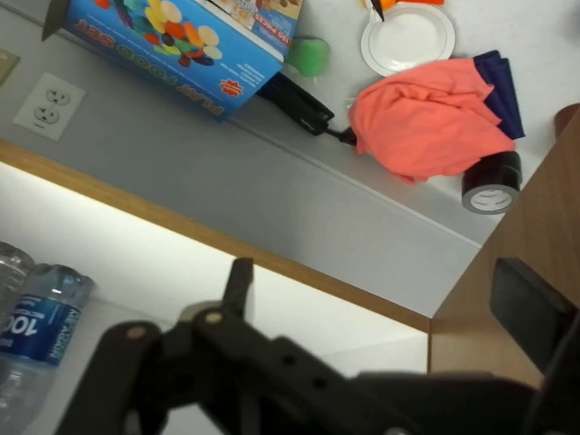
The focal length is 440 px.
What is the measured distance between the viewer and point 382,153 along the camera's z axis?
896mm

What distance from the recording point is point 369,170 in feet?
3.247

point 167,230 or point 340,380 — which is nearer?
point 340,380

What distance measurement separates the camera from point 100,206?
35.3cm

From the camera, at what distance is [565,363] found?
0.091m

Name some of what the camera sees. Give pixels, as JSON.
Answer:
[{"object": "clear blue-labelled bottle", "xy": [37, 330]}]

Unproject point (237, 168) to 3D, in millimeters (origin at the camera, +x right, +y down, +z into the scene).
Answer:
(-100, -92, 838)

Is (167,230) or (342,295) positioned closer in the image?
(167,230)

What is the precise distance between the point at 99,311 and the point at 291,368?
54.8cm

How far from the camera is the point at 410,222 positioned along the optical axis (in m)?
1.006

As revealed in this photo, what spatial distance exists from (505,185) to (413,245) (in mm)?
223

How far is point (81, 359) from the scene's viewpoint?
545 mm

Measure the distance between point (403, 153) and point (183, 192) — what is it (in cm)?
43.6

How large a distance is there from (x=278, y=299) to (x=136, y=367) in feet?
1.176

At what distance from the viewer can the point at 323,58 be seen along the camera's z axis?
2.573 feet

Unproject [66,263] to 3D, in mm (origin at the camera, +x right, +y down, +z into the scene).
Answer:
(-251, 51, 493)

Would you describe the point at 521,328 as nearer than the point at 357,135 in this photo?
Yes

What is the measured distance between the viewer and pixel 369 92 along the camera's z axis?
81.6cm
